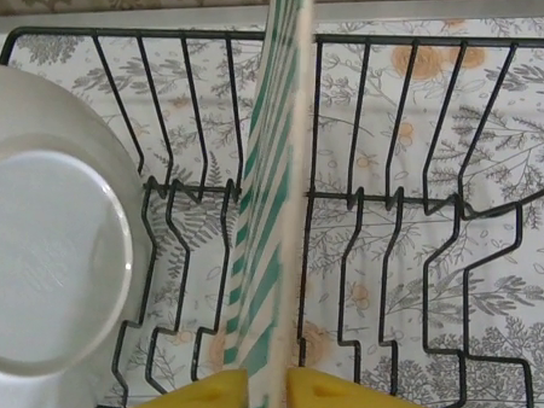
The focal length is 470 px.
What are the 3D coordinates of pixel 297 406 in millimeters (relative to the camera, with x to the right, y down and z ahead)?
(4, 32, 74)

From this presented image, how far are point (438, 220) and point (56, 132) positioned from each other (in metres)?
0.253

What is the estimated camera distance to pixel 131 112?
1.237 ft

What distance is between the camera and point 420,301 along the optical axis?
1.041ft

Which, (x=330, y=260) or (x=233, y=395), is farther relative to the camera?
(x=330, y=260)

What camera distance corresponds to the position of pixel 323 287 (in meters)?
0.323

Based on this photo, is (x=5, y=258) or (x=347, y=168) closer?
(x=5, y=258)

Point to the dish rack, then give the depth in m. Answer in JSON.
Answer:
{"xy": [439, 40], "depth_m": 0.247}

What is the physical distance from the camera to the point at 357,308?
0.317m

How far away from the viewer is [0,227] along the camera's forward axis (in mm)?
212

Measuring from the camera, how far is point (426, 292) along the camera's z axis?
31.8cm

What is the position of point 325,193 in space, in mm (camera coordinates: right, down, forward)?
(39, -7, 345)

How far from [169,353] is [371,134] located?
0.216m

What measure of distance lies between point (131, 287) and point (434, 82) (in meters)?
0.277

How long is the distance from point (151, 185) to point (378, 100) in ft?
0.614

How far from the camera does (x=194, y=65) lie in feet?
1.285

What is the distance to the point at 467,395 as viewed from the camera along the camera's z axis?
0.969 feet
